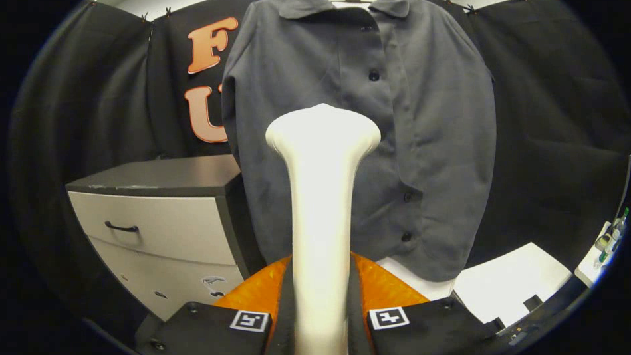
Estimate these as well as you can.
Prompt: Estimate how far from the lens the small square marker at (249,320) is. Report lengths in centimeters. Digits only.
Response: 6.1

Prompt: Estimate the real-world distance between the shirt at (415,116) and the cabinet at (169,229). Report lengths in centimeters. Digits only.
Response: 46.6

Prompt: Let me check the distance from the garment steamer at (322,215) to the small square marker at (249,320). Report lengths in centimeters. Digits only.
Response: 7.7

Prompt: which of the shirt at (415,116) and the garment steamer at (322,215) does the camera see from farther away
Response: shirt

Prompt: What's the range from the camera to the cabinet at (169,229), in centimeters? Digits only.
Response: 31.6

Prompt: What is the distance between the camera and the spot at pixel (181,300), in centimeters? Digits only.
Response: 42.7

Prompt: closer to camera: the spot at pixel (215,154) or the spot at pixel (244,22)?
Response: spot at pixel (244,22)

